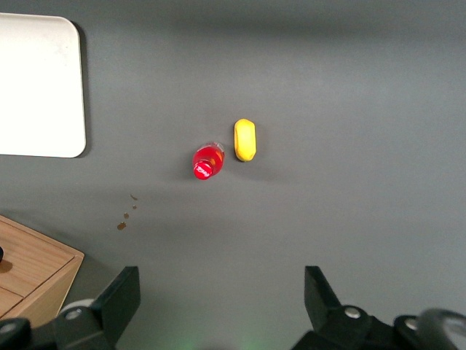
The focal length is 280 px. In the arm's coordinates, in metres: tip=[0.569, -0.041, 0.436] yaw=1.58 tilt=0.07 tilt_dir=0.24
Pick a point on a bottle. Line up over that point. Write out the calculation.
Bottle: at (207, 160)
Spot straight below the gripper: (229, 159)
Offset right in the image: about -0.030 m
Offset up in the image: about 0.022 m
Image right, in the arm's axes = (cos(yaw), sin(yaw)) = (cos(1.58), sin(1.58)) = (-0.009, 1.000)
Image up, in the arm's axes = (-sin(yaw), cos(yaw)) = (-1.000, -0.009)
Move = offset right * image right + offset up * image up = -0.030 * (-0.009, 1.000) + 0.022 * (-1.000, -0.009) = (-0.022, -0.030) m
Goal = tip + move = (0.569, -0.041) + (-0.022, -0.030) = (0.547, -0.071) m
Length of the move = sqrt((-0.022)^2 + (-0.030)^2) = 0.037 m
Lined up before moving (within 0.02 m)? 0.037 >= 0.02, so no
